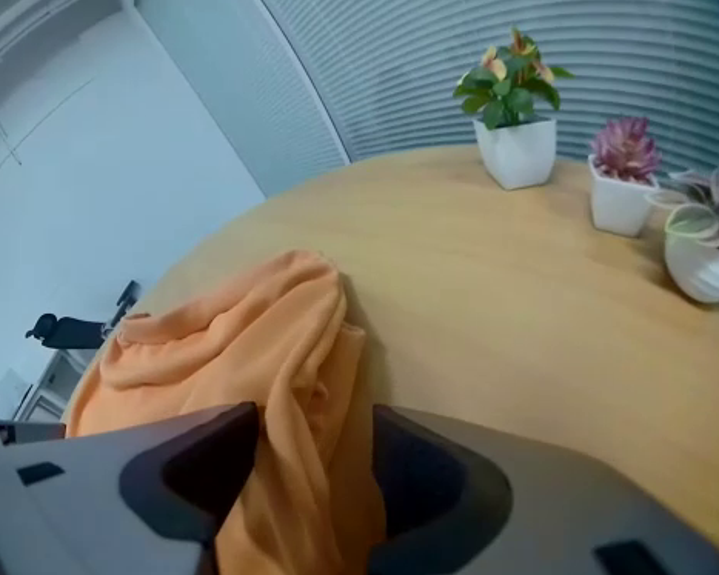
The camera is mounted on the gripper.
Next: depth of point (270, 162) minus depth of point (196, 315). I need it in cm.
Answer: I'd say 107.1 cm.
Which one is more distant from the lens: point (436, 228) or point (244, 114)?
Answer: I'd go with point (244, 114).
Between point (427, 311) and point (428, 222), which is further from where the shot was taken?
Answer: Point (428, 222), I'd say.
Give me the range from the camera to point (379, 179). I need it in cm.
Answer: Somewhere near 36.2 cm.
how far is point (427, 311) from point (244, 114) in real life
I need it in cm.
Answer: Roughly 142.7 cm in a straight line.
